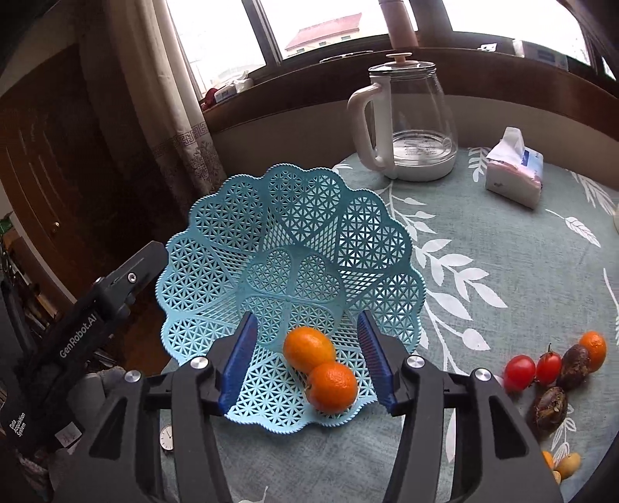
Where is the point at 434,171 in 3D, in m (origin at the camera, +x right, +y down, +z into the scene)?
(0.202, -0.134, 0.323)

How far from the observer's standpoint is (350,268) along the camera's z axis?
0.213 metres

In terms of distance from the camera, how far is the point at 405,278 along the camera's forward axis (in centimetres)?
17.6

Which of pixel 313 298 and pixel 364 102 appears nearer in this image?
pixel 313 298

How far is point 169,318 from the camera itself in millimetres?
168

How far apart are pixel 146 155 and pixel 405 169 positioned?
1.231 m

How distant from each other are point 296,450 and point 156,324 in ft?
5.205

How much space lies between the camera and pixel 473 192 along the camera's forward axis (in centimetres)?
28.3

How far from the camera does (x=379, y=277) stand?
19.5 cm

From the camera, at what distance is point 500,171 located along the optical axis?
24.2 centimetres

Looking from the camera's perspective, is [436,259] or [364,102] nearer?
[436,259]

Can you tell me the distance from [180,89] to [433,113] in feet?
2.703

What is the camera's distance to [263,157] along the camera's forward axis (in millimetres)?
799

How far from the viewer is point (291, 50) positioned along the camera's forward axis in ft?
1.962

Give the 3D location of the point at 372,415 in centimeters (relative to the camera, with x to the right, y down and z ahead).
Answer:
(5.0, 12.4, 14.9)

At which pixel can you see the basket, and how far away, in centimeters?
(290,248), 23.7 centimeters

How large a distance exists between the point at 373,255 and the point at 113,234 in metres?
1.692

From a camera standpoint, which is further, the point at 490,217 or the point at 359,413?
the point at 490,217
